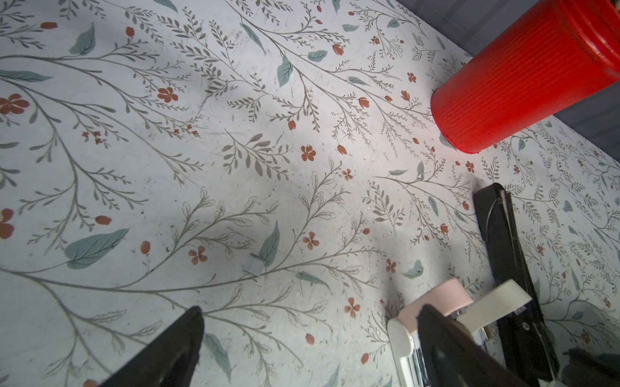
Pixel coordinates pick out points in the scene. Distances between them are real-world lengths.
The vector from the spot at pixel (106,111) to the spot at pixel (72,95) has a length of 2.3 centimetres.
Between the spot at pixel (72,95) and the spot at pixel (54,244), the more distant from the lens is the spot at pixel (72,95).
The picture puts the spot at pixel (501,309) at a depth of 16.0 centimetres.
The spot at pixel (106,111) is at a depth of 16.3 centimetres.
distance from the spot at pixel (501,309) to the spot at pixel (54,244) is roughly 30.2 centimetres
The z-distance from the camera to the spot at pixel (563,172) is 38.6 centimetres.
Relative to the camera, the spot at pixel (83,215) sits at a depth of 14.1 centimetres.
